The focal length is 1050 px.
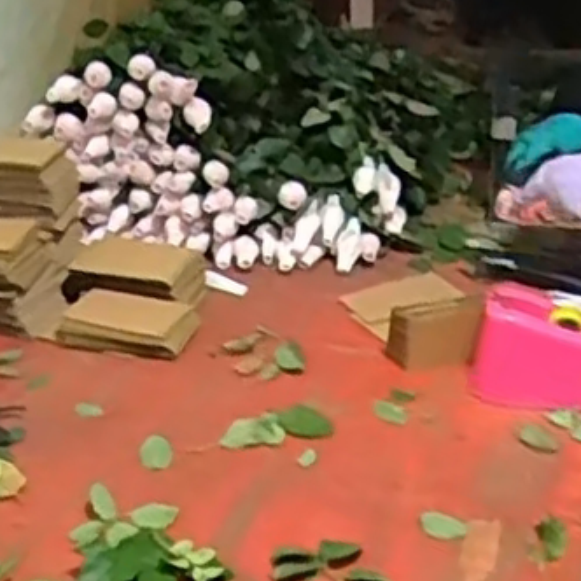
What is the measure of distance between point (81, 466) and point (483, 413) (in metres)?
0.42

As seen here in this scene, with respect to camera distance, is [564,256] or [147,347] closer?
[147,347]

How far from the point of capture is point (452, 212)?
1574 millimetres

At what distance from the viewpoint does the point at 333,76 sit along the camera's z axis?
1.71 m

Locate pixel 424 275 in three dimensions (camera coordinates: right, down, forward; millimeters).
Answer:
(177, -20, 1404)

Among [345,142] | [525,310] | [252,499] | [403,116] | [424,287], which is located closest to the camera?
[252,499]

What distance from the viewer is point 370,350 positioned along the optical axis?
1255 mm

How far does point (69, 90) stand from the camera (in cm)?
143.9

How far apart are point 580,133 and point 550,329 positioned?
0.53 m

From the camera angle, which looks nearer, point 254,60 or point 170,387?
point 170,387

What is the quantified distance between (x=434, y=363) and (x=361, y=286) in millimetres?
223

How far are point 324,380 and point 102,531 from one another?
0.33 m

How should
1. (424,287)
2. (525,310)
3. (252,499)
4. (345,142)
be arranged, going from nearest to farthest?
(252,499)
(525,310)
(424,287)
(345,142)

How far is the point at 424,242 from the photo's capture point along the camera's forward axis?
1496mm

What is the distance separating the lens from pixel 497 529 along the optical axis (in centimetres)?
97.4

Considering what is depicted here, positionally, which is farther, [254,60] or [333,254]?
[254,60]

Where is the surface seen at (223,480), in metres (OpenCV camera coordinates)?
(-0.066, 0.185, 1.032)

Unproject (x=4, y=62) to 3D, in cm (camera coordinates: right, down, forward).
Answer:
(-39.8, -31.8, 144.1)

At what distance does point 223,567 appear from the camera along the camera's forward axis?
0.92m

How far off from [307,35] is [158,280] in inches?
24.96

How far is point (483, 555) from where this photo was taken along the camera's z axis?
0.94m

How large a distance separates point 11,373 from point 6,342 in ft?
0.28

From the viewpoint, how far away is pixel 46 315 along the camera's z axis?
129.5 centimetres
